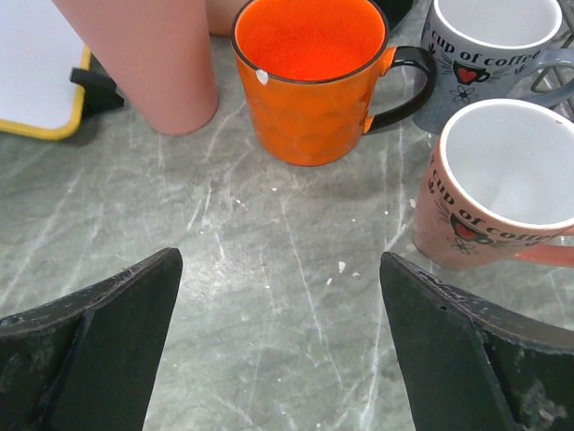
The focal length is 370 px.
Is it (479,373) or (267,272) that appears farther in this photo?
(267,272)

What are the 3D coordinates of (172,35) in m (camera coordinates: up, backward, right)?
(0.102, -0.206, -0.065)

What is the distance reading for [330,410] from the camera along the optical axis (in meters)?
0.196

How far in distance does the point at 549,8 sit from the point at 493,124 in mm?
90

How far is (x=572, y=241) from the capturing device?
0.232 metres

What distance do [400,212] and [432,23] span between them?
0.115m

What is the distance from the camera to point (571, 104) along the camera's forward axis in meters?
0.281

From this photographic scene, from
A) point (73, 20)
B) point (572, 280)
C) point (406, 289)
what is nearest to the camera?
point (406, 289)

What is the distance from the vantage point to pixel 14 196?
0.873 ft

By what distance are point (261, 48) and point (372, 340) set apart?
194 millimetres

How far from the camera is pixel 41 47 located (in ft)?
0.892

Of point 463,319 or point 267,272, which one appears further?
point 267,272

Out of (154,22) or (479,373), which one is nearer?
(479,373)

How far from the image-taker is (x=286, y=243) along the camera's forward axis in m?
0.240

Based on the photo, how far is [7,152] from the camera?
0.933 ft

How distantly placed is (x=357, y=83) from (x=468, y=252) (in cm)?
10.5

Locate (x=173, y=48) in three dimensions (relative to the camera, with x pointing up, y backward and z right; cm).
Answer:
(9.8, -21.3, -6.7)

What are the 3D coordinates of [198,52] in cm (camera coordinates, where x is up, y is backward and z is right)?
(10.4, -23.2, -5.7)

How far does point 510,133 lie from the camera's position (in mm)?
184

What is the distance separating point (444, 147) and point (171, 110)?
184 mm

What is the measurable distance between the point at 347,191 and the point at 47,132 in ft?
0.690

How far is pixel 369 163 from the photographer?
0.265 meters

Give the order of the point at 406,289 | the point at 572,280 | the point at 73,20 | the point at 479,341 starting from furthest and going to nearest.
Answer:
the point at 572,280
the point at 73,20
the point at 406,289
the point at 479,341
